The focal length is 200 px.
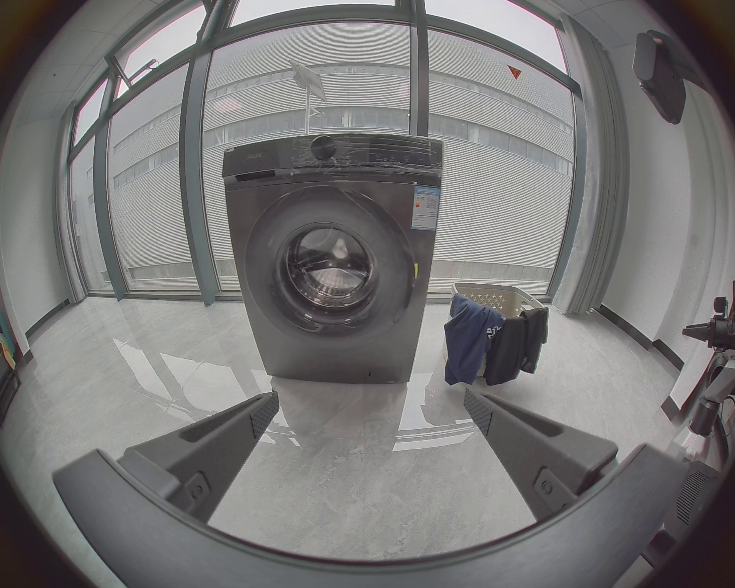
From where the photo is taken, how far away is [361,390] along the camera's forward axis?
74.1cm

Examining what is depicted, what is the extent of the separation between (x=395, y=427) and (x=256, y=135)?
66.33 inches

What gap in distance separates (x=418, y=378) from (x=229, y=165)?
99.7 centimetres

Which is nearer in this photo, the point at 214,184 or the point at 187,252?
the point at 214,184

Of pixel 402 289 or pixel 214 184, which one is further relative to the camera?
pixel 214 184

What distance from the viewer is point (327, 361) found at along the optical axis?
70.0 centimetres

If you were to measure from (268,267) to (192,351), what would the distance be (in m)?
0.827

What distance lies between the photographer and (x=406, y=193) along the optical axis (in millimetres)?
460

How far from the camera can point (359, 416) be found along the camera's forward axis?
635mm

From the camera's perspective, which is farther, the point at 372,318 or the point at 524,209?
the point at 524,209

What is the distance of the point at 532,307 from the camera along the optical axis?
0.725 m

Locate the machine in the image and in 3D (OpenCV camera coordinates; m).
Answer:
(333, 256), at (-0.094, -0.104, 0.546)

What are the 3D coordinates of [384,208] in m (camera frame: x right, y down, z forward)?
(0.044, -0.214, 0.476)

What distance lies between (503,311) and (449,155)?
3.282 ft

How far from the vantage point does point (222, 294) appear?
53.69 inches

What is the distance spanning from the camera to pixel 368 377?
738mm

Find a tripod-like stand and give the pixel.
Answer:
(715, 360)

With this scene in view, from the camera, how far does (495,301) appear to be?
87.7 cm

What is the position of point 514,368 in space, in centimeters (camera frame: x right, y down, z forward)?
(59.8, 30.2, 66.4)
